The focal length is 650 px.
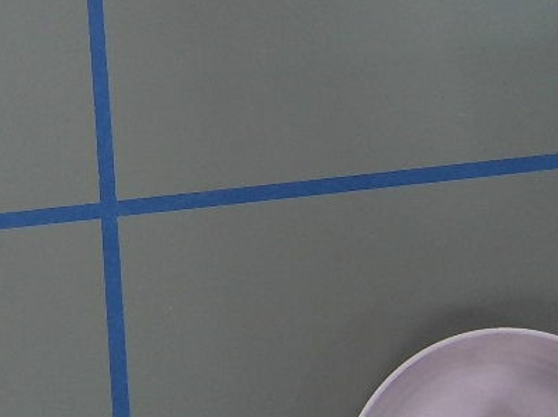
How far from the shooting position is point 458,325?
1.349 ft

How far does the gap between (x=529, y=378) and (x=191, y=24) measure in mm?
308

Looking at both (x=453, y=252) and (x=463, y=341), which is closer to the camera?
(x=463, y=341)

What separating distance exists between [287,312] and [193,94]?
0.501 feet

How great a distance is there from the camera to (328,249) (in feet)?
1.360

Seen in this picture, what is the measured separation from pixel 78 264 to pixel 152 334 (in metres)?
0.064

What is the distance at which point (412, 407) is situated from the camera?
15.61 inches

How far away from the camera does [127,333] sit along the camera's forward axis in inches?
15.91

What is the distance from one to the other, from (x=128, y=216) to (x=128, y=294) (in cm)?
4.8

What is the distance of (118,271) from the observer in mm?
408

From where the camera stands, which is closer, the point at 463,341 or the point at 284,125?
the point at 463,341

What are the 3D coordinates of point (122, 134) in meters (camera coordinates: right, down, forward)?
(-0.102, -0.048, 0.420)

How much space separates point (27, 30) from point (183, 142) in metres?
0.132

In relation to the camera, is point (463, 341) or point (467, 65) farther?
point (467, 65)

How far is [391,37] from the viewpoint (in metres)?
0.434

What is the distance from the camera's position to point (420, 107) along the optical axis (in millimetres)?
428

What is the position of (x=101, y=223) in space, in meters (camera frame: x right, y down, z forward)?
(-0.112, 0.010, 0.412)

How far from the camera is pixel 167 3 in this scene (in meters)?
0.432

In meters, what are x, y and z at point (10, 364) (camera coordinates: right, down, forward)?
(-0.163, 0.094, 0.399)

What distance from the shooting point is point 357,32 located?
0.434 meters

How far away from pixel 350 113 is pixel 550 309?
175mm
